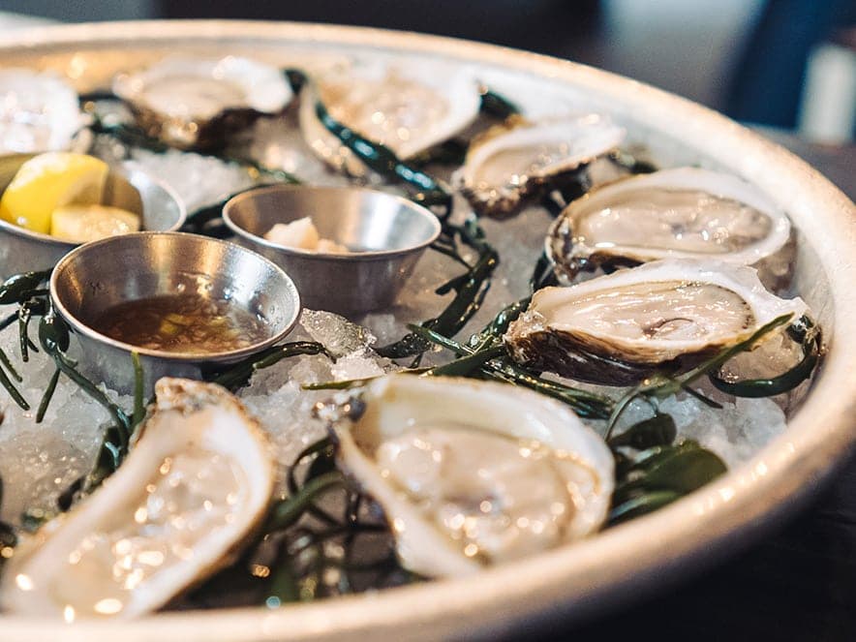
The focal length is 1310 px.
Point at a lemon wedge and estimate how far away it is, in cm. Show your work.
Location: (91, 223)
Edges: (50, 224), (138, 221)
Size in pixels = sqrt((138 - 50)^2 + (224 - 221)^2) = 88 px
Physical size ≈ 2.6 cm
Depth = focal length * physical size / size in pixels = 1310 * 2.6 / 88 = 38.7 cm
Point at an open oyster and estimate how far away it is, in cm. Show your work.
Location: (644, 320)
Edges: (507, 343), (801, 299)
Size in pixels = sqrt((801 - 507)^2 + (343 - 299)^2) = 297 px
Physical size ≈ 7.9 cm
Depth = focal length * physical size / size in pixels = 1310 * 7.9 / 297 = 34.8 cm
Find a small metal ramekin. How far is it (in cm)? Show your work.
Location: (161, 278)
Edges: (54, 303), (296, 290)
Size in pixels = sqrt((296 - 54)^2 + (303 - 290)^2) = 242 px
Physical size ≈ 6.6 cm
Depth = focal length * physical size / size in pixels = 1310 * 6.6 / 242 = 35.7 cm
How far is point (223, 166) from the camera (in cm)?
46.5
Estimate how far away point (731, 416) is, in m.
0.336
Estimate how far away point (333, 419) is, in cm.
29.4
